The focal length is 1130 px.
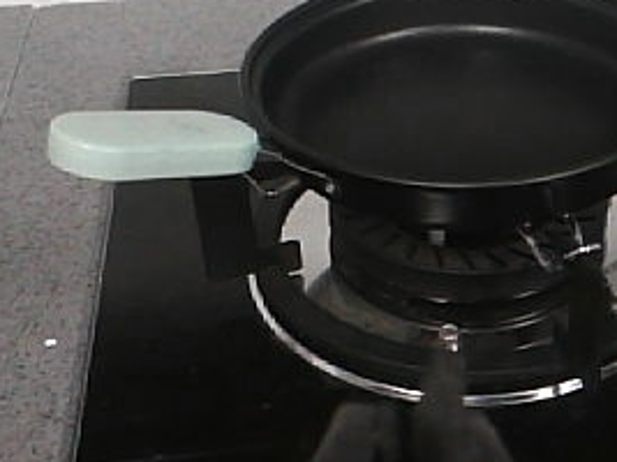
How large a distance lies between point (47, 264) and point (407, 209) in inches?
7.34

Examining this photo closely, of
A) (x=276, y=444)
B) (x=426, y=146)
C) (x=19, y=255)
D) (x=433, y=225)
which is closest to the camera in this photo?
(x=433, y=225)

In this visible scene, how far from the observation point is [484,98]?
1.467 feet

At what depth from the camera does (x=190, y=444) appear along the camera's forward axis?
39.1 cm

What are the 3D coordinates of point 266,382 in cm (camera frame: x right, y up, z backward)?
(-1.5, -5.4, -41.1)

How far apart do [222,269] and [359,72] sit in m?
0.100

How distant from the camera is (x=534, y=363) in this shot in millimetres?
387

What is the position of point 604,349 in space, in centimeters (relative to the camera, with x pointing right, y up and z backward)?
(10.4, -4.2, -39.2)

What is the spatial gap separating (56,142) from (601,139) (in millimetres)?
198

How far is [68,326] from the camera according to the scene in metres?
0.450

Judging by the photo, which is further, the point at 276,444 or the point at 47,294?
the point at 47,294

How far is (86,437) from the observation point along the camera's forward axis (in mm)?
398

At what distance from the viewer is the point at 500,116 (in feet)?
1.429

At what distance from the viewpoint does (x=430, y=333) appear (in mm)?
405

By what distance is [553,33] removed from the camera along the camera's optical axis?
461 millimetres

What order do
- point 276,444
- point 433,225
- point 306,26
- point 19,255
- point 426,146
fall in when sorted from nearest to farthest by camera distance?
point 433,225 → point 276,444 → point 426,146 → point 306,26 → point 19,255

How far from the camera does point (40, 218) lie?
0.509 m

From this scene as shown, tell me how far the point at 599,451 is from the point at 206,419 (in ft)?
0.444

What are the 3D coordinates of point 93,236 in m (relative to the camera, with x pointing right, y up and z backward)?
(-0.091, -0.002, -0.496)

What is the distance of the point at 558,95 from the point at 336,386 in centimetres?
14.5

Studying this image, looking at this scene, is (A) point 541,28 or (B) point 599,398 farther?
(A) point 541,28

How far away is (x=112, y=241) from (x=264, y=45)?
0.367 feet

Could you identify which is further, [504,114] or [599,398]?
[504,114]
